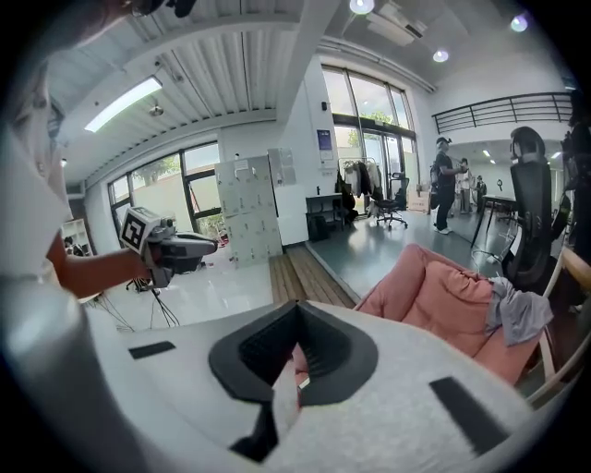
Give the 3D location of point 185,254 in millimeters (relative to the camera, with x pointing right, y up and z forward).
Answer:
(-198, -37, 204)

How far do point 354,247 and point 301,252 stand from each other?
860 mm

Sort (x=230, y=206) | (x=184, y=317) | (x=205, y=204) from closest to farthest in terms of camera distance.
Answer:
(x=184, y=317)
(x=230, y=206)
(x=205, y=204)

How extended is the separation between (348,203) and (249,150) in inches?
90.83

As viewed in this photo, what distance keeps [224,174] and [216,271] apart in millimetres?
1786

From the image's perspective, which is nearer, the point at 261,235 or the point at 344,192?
the point at 261,235

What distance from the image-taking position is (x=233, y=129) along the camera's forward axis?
2.260 m

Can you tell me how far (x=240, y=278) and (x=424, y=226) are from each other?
12.302 ft

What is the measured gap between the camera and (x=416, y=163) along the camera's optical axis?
3.725 meters

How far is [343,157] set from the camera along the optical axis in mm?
3118

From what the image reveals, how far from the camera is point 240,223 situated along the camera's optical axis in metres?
2.305

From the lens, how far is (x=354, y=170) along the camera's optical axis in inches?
110.62

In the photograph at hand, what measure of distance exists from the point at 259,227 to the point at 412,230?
2929 millimetres

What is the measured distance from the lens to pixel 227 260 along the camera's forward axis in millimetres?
2462

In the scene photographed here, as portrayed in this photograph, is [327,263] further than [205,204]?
No

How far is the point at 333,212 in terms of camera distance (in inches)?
119.90

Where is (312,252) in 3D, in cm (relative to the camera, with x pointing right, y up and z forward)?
(22.7, -31.1, 219.8)

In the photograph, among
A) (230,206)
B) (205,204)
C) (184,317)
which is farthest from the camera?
(205,204)

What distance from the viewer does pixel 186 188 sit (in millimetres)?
2504

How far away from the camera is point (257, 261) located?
253.3 cm

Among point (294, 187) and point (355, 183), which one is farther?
point (355, 183)

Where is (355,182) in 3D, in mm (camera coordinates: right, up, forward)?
(1254, 1103, 2816)

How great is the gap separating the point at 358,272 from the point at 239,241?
77.44 inches
